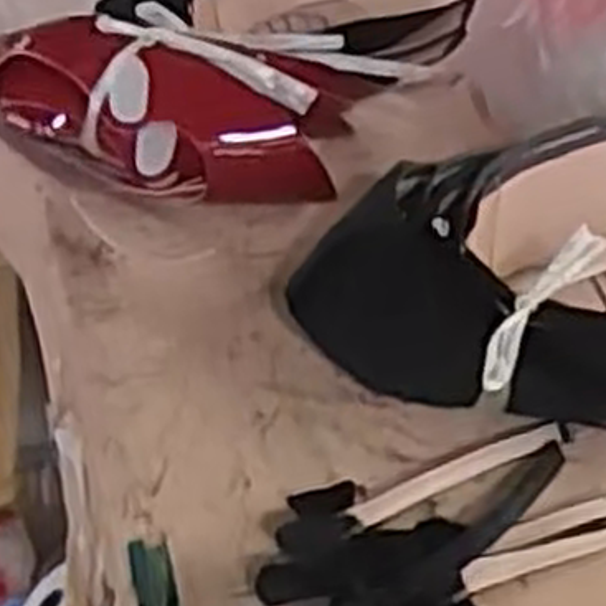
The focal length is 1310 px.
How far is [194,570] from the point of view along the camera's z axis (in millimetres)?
559

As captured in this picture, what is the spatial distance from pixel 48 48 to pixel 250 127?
11.6cm

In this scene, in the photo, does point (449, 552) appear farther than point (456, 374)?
No

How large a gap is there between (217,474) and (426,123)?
1.135 feet

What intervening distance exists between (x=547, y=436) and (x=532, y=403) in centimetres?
1.7

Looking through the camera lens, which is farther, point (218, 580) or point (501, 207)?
point (501, 207)

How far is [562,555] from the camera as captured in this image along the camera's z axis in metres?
0.579

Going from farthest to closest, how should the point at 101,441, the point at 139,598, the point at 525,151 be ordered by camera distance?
1. the point at 525,151
2. the point at 101,441
3. the point at 139,598

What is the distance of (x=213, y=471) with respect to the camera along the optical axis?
59.9 centimetres

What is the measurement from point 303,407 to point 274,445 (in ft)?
0.094

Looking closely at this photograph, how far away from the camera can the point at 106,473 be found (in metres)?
0.597

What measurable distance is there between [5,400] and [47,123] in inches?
17.96

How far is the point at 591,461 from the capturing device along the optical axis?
632 mm

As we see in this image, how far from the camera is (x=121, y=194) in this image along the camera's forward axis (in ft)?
2.401

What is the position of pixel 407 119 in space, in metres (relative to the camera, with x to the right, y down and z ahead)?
(0.069, -0.121, 0.861)

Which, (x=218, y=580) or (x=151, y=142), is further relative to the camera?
(x=151, y=142)

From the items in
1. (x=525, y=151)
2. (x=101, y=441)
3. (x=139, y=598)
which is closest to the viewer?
(x=139, y=598)

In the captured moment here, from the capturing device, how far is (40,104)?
0.683 m

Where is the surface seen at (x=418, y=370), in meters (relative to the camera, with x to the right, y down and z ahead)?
(0.056, 0.033, 0.640)

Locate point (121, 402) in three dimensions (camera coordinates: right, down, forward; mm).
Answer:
(-85, 46, 623)

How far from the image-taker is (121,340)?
2.178 ft

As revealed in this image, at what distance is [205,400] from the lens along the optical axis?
632 mm

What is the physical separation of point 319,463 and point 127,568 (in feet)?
0.337
